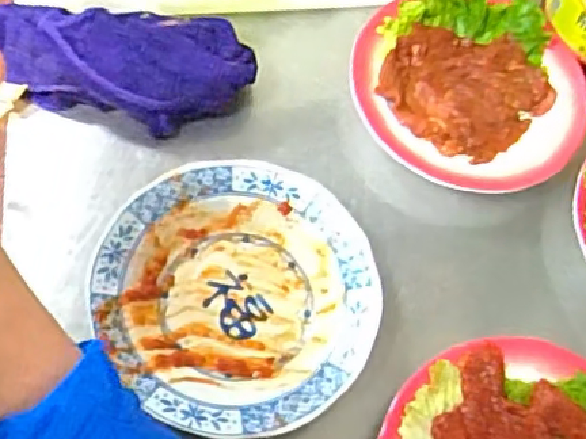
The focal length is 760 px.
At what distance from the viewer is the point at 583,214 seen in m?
0.49

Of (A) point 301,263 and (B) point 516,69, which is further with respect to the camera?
(B) point 516,69

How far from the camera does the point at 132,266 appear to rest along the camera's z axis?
45.5 centimetres

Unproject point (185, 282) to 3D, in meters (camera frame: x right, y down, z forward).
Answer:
(-0.066, 0.039, 0.471)

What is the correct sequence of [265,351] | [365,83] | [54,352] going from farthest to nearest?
[365,83], [265,351], [54,352]

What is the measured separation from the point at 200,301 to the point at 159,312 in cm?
2.5

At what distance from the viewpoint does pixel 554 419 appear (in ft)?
1.45

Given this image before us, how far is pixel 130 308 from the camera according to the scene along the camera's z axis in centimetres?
44.8

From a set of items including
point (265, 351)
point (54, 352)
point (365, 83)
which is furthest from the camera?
point (365, 83)

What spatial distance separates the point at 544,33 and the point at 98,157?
1.064ft

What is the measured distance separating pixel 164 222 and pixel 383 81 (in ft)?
0.60

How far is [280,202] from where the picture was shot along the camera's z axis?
1.601 ft

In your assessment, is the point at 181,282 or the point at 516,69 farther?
the point at 516,69

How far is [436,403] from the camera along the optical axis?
0.44 metres

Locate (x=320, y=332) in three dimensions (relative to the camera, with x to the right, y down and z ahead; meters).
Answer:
(0.017, 0.068, 0.464)

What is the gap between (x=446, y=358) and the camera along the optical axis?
0.45m

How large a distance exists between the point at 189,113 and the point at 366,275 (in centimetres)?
16.1

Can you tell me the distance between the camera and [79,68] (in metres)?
0.49

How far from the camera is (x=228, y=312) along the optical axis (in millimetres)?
468

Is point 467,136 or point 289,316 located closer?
point 289,316

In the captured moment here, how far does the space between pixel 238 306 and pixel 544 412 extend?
0.19 meters

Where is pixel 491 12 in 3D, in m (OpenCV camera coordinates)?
(0.146, -0.152, 0.552)
